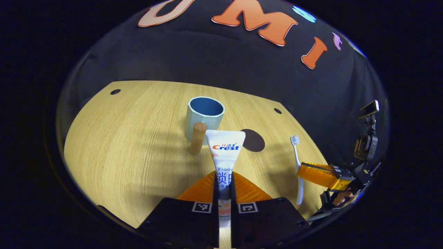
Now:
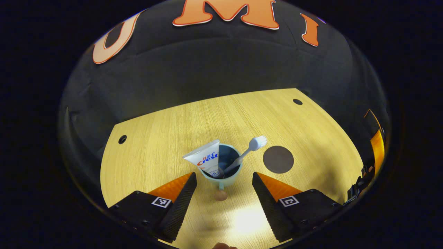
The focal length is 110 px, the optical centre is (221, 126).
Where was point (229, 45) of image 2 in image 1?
[239, 48]
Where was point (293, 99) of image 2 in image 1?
[274, 108]
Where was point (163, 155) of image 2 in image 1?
[148, 109]
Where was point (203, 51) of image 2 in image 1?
[218, 45]
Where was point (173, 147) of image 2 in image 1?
[159, 106]
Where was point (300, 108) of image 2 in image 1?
[278, 115]
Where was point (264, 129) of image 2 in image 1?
[244, 116]
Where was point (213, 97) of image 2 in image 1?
[208, 84]
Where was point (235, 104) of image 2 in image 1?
[224, 94]
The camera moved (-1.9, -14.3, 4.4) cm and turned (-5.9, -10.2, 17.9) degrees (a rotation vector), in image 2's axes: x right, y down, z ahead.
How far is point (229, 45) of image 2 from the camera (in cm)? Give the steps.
Same point in image 1: (239, 48)
Lens distortion: too large to triangulate
Depth ≈ 29.3 cm
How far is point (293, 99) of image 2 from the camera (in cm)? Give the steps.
Same point in image 1: (274, 108)
Lens distortion: too large to triangulate
Depth ≈ 52.8 cm
